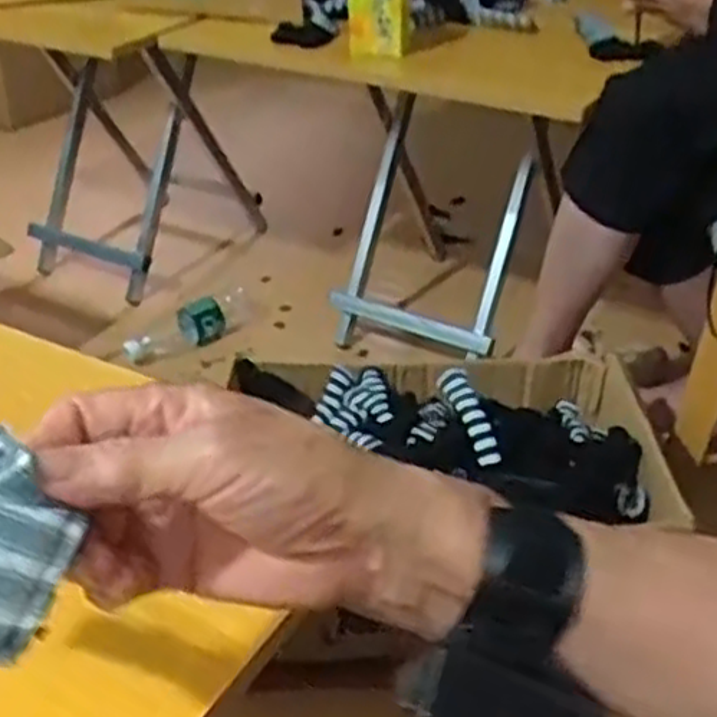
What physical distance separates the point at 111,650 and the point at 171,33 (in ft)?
3.71

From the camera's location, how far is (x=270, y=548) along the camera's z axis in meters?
0.32

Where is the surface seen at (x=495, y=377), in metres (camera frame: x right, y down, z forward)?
(0.163, 0.022, 1.130)

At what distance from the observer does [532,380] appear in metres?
1.14

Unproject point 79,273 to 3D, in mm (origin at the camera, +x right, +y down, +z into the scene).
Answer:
(-509, -155, 1723)

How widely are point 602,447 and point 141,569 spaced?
746mm

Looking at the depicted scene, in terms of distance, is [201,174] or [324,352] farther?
[201,174]

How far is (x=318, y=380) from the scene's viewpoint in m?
1.14

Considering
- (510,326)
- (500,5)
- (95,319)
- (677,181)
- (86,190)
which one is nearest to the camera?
(677,181)

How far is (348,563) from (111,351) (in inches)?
52.86

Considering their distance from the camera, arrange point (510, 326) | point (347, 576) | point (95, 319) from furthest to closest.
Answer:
point (95, 319) > point (510, 326) > point (347, 576)

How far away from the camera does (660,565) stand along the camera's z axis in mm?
337

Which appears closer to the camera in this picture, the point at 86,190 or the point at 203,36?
the point at 203,36

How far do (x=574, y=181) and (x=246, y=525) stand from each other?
35.48 inches

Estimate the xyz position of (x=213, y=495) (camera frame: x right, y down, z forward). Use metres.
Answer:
(-0.047, 0.044, 0.307)

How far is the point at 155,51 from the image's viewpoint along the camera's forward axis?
4.678ft

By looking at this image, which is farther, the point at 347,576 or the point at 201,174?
the point at 201,174

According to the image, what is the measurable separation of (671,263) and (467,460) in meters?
0.40

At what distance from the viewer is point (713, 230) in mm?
1041

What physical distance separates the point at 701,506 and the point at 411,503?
1.05 m

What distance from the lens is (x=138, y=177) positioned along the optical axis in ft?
6.28

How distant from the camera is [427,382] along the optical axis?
3.666 feet

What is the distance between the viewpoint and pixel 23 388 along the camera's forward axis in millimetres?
589
